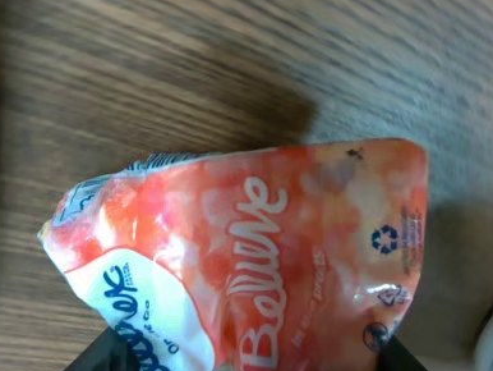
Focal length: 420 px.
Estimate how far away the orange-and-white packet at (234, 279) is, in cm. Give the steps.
Real size ≈ 6.1 cm
Opposite edges: (76, 291), (420, 267)
Size in the image = √((420 - 76)² + (291 - 267)²) = 345 px
Distance = focal length · real size / size in the image = 420 · 6.1 / 345 = 7.4 cm
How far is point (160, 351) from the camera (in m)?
0.07
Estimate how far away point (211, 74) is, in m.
0.09
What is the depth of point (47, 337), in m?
0.11
